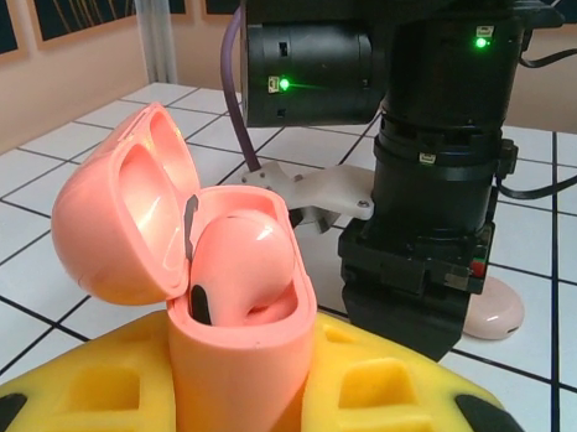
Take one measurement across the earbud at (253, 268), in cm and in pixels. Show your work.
True size ≈ 1.5 cm
Endpoints: (191, 268), (294, 268)
Apparent size = 294 - 191 = 103 px
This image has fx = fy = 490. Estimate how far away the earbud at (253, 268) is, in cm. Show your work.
Distance = focal length × true size / apparent size = 490 × 1.5 / 103 = 7.1 cm
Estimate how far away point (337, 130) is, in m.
0.621
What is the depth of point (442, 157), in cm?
22.4
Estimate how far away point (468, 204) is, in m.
0.232
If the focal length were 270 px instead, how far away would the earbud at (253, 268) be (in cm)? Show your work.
Distance = focal length × true size / apparent size = 270 × 1.5 / 103 = 3.9 cm
